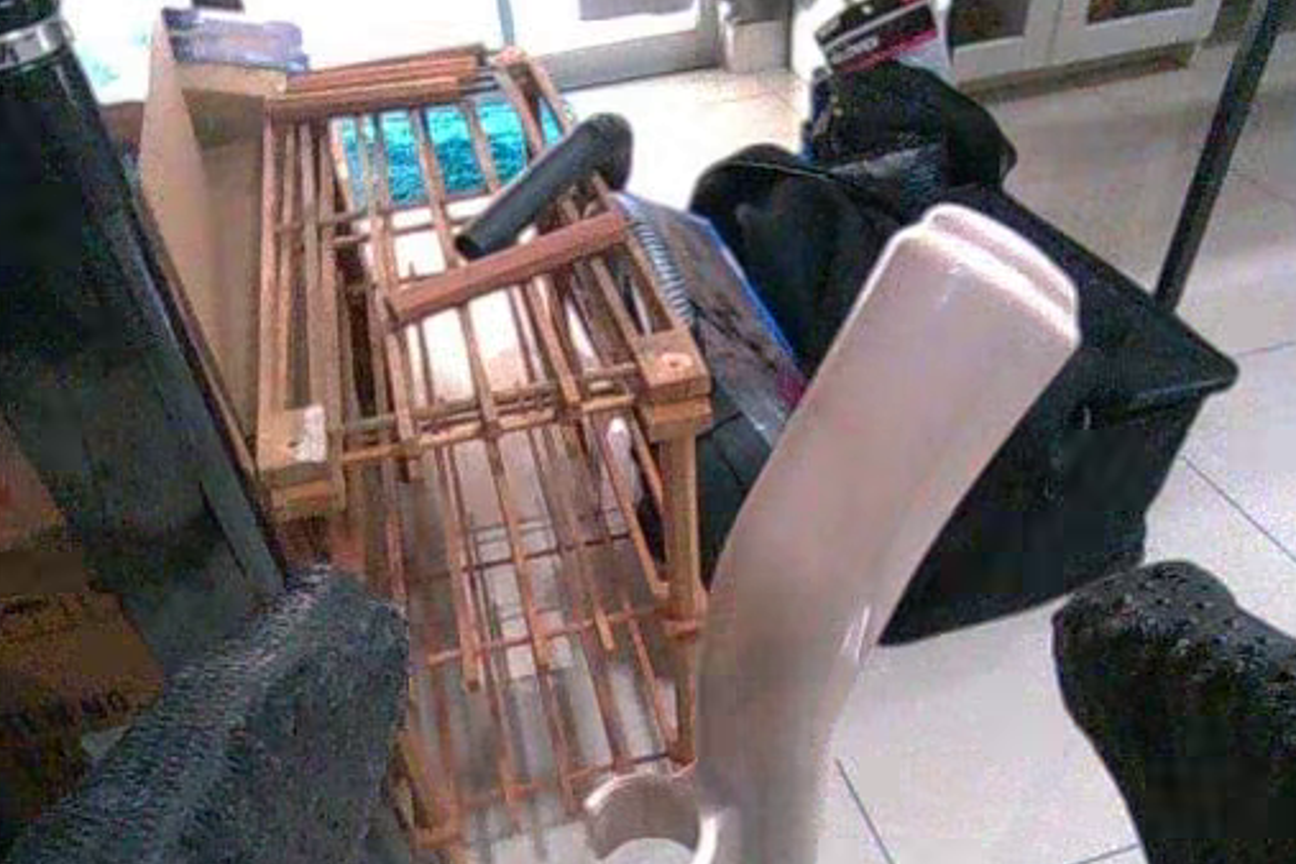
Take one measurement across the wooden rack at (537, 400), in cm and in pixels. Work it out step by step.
Actual size: about 25.1 cm
Edge pixels: (276, 517), (685, 335)
Size in the image = sqrt((685 - 276)^2 + (517 - 335)^2) = 448 px
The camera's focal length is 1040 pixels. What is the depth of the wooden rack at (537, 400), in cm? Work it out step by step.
Depth = focal length * actual size / size in the image = 1040 * 25.1 / 448 = 58.3 cm
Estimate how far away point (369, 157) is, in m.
0.85
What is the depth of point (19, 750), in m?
0.77
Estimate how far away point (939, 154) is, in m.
1.22
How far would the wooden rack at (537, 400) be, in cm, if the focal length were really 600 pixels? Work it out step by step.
Depth = focal length * actual size / size in the image = 600 * 25.1 / 448 = 33.6 cm
